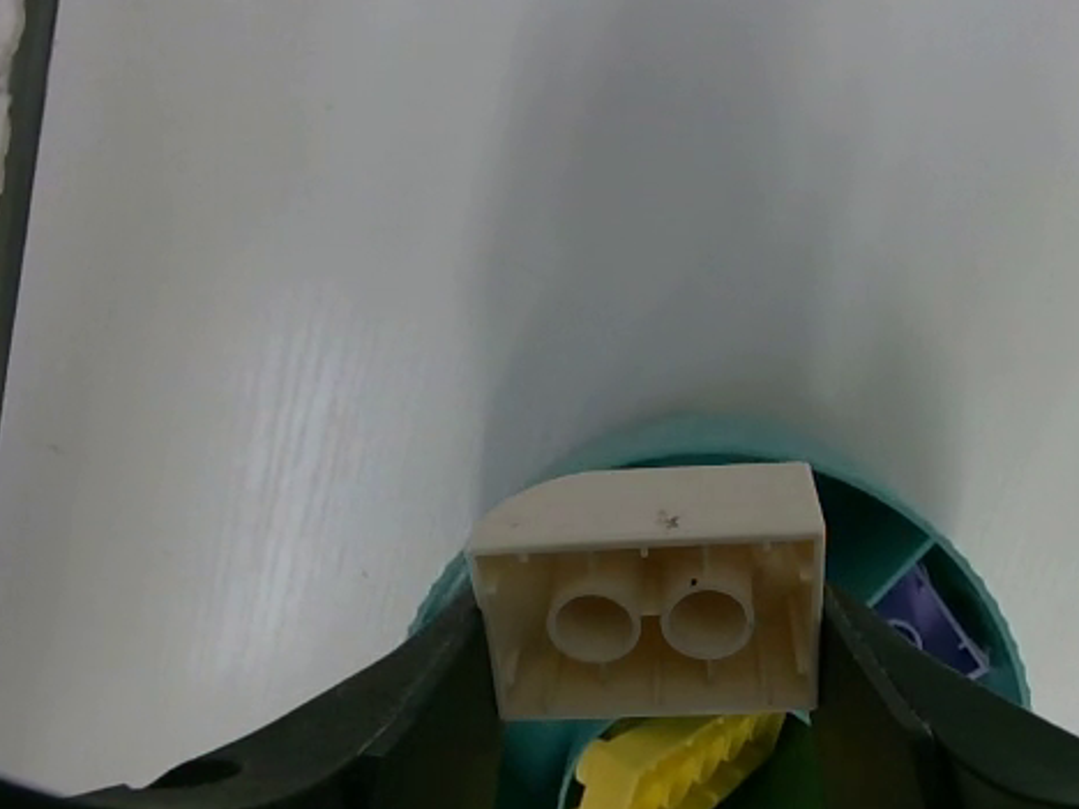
the tan two-stud plastic brick seen at [653, 593], width
Answer in inches. Reply in plain English.
Roughly 1.8 inches.

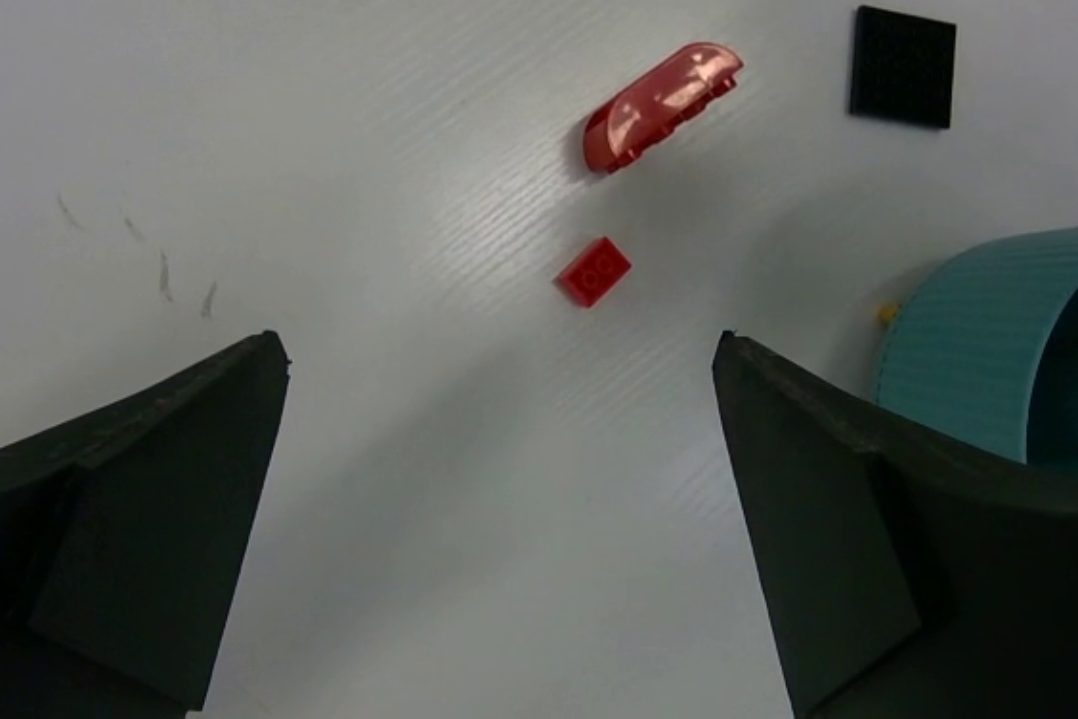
the small red brick seen at [595, 270], width
Answer in inches. Reply in plain English.
Roughly 0.7 inches.

